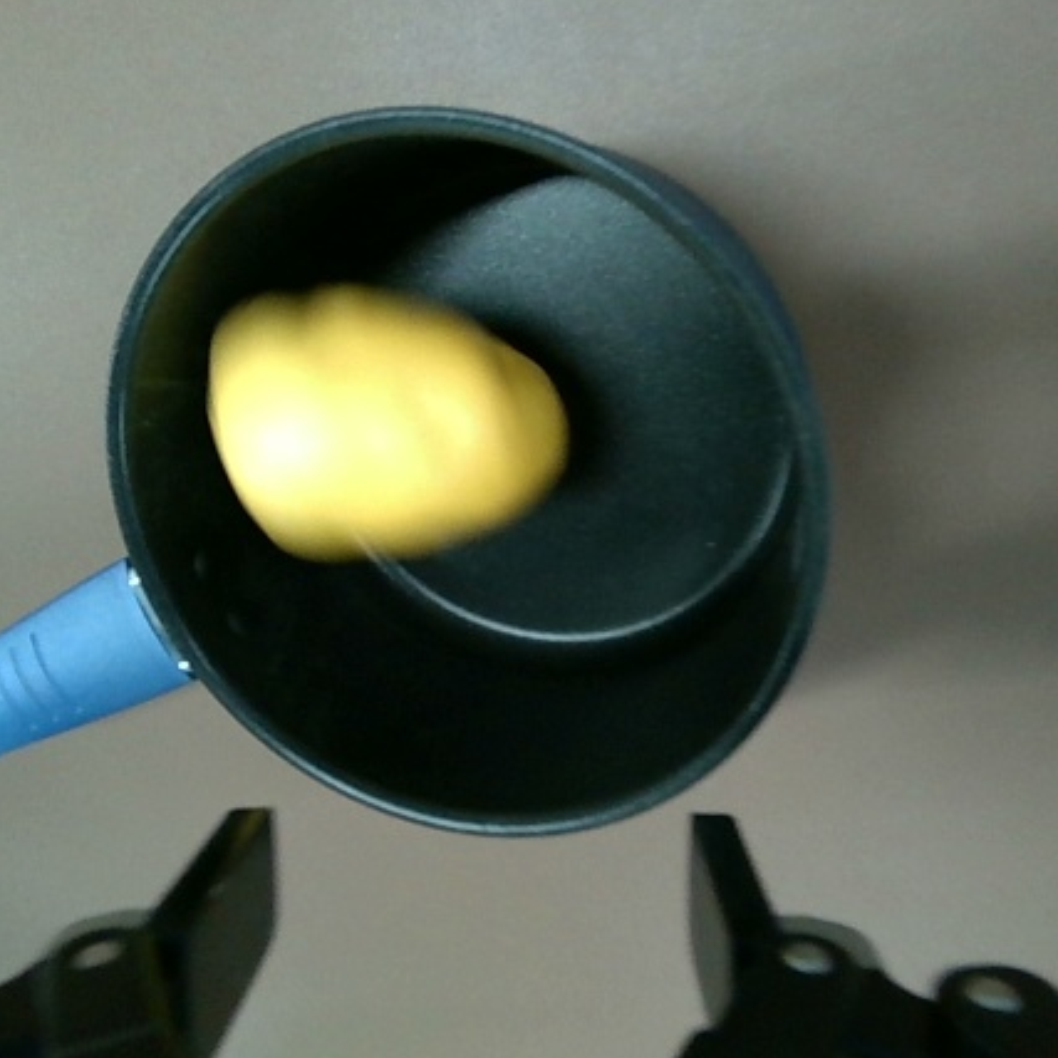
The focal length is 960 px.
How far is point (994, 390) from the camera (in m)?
0.252
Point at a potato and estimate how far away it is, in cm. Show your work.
Position in the image: (387, 422)
Opposite edges: (211, 423), (568, 423)
Span in the image = 568 - 211 = 357 px
Actual span ≈ 8.8 cm
Depth = focal length × actual span / span in the image = 960 × 8.8 / 357 = 23.7 cm
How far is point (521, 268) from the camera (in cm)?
25.8
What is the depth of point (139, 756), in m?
0.382
